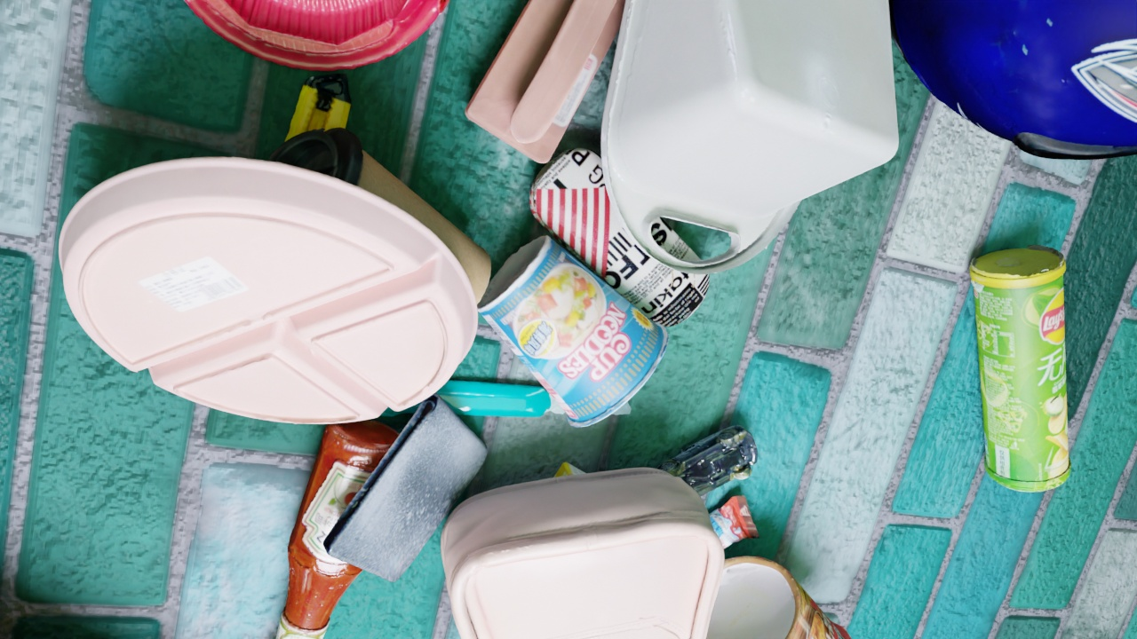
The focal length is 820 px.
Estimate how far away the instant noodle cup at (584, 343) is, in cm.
56.9
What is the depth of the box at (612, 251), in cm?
58.6
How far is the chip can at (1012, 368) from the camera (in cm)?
72.6
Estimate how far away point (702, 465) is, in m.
0.652
